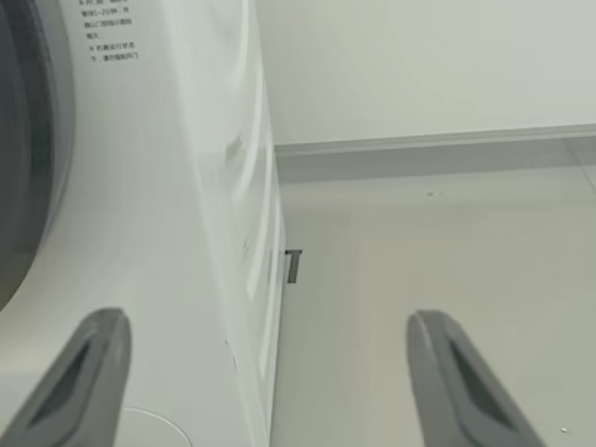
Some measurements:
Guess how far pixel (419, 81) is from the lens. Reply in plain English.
107.7 centimeters.
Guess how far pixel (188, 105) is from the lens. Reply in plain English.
45.6 centimeters.
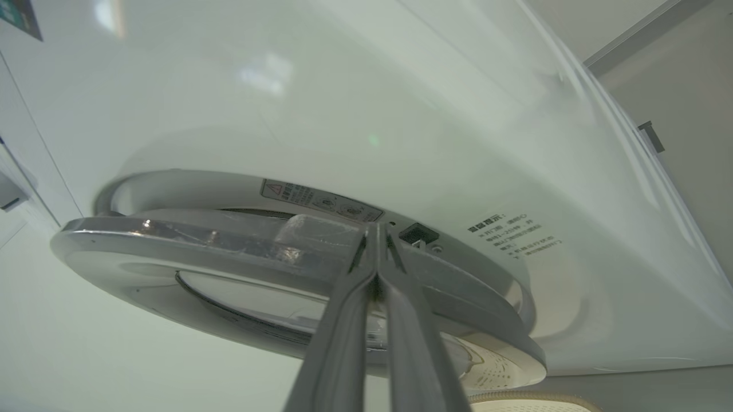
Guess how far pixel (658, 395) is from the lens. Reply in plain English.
34.8 centimeters.
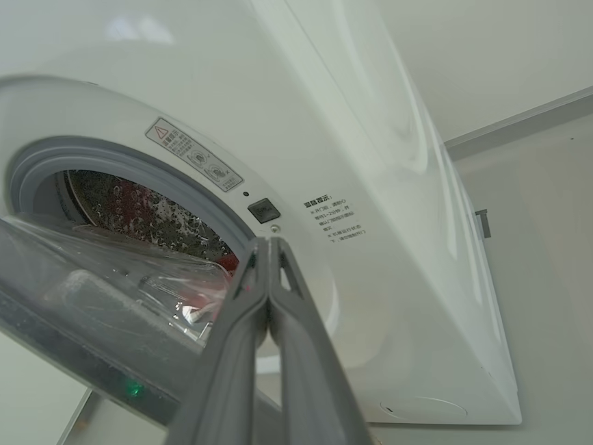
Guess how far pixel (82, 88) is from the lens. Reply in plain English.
24.0 centimeters.
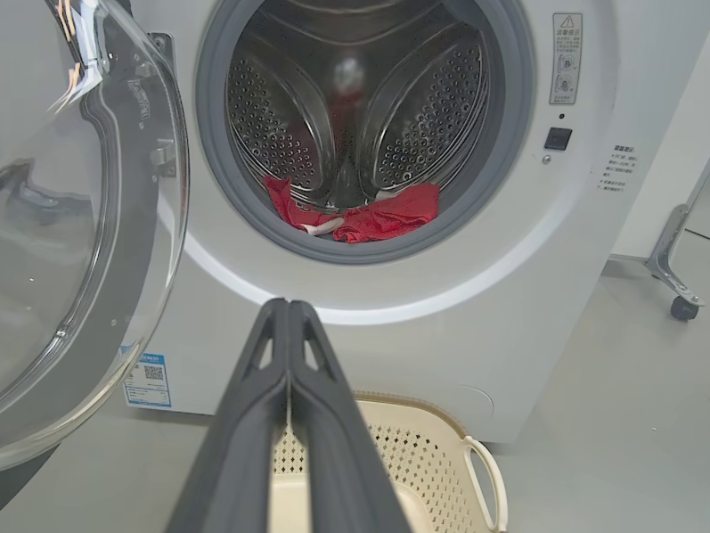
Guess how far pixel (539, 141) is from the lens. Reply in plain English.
46.5 centimeters.
